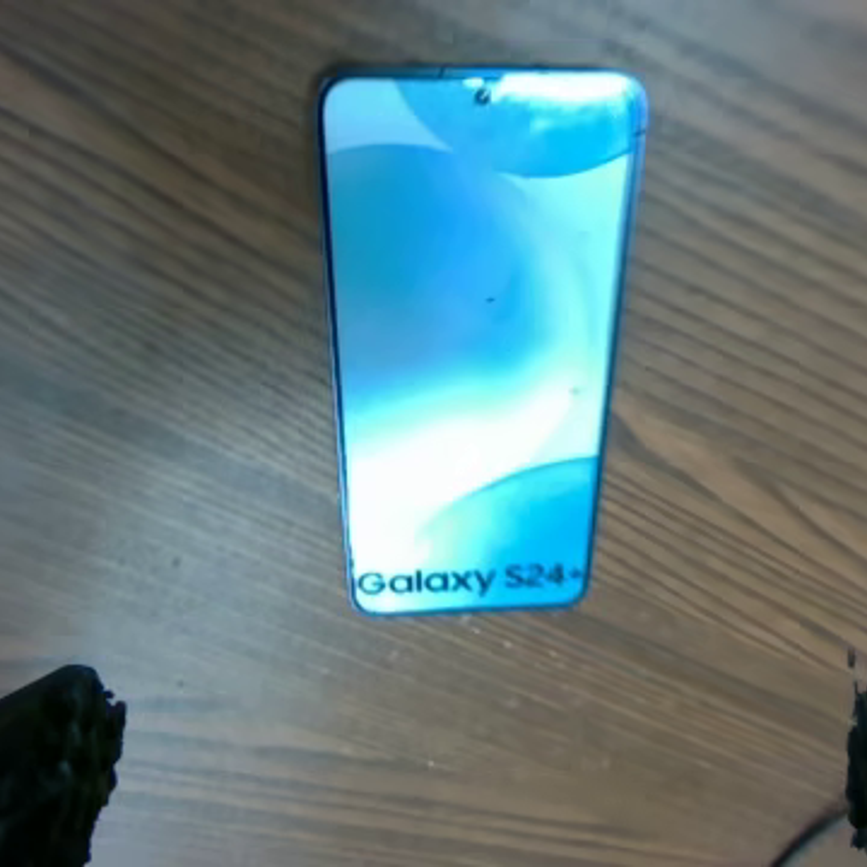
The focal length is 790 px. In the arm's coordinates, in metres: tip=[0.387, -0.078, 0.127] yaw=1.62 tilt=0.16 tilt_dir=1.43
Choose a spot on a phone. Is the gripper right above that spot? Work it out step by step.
Phone: at (478, 157)
Spot straight below the gripper: (418, 341)
Offset right in the image: about 0.015 m
Offset up in the image: about 0.045 m
Image right, in the arm's axes = (cos(yaw), sin(yaw)) = (cos(1.62), sin(1.62)) = (-0.049, 0.999)
Image up, in the arm's axes = (-sin(yaw), cos(yaw)) = (-0.999, -0.049)
Move = offset right * image right + offset up * image up = 0.015 * (-0.049, 0.999) + 0.045 * (-0.999, -0.049) = (-0.046, 0.013) m
Target = tip + move = (0.387, -0.078) + (-0.046, 0.013) = (0.341, -0.065) m
Distance to move = sqrt((-0.046)^2 + 0.013^2) = 0.048 m
Lined up (within 0.02 m)? 0.048 >= 0.02, so no
